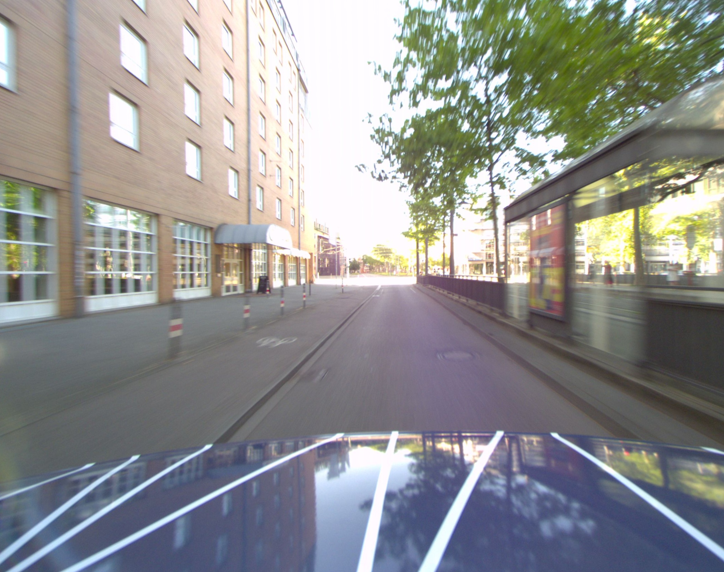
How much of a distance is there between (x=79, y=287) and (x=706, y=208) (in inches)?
1943

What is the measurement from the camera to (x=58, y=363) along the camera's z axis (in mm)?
6075

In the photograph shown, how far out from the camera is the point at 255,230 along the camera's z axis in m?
17.7

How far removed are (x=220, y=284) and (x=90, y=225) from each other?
24.5 feet

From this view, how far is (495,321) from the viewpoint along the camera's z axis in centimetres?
737

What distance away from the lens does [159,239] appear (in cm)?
1375

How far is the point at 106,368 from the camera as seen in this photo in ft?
19.0

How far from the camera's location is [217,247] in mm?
17918

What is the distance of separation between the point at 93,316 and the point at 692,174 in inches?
601

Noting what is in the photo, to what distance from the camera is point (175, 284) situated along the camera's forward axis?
1509 cm

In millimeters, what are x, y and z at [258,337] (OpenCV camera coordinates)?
(-2522, 1280, 8191)

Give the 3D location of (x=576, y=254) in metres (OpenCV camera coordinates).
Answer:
(3.12, -0.45, 4.16)

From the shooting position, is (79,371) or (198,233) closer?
(79,371)

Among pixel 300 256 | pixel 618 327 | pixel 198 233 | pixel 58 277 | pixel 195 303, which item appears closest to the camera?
pixel 618 327

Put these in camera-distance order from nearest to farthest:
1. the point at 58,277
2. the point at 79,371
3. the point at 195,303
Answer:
the point at 79,371, the point at 58,277, the point at 195,303

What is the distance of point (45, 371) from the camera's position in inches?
222

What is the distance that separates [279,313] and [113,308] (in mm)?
5533

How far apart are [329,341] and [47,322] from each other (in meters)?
8.30

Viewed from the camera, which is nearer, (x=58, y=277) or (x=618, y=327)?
(x=618, y=327)

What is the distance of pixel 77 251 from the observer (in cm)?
1030

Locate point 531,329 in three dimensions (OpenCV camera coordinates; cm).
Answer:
(312, 79, 538)

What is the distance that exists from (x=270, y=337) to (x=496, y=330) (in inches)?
220

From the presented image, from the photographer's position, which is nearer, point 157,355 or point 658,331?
point 658,331
